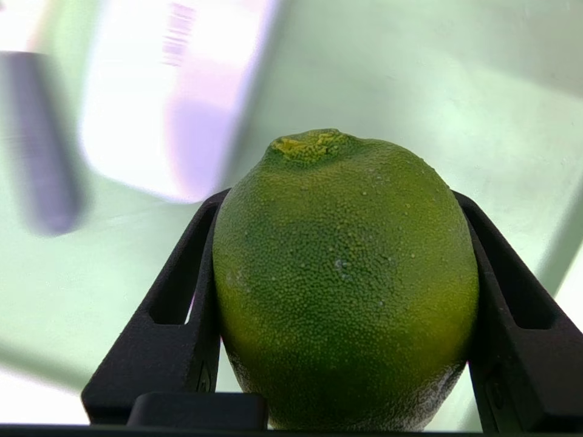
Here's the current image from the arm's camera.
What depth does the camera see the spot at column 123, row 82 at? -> approx. 163 mm
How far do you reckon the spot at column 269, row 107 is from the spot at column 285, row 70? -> approx. 18 mm
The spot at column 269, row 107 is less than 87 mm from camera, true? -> no
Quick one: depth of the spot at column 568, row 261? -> approx. 187 mm
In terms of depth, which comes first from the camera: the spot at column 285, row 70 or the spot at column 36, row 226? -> the spot at column 285, row 70
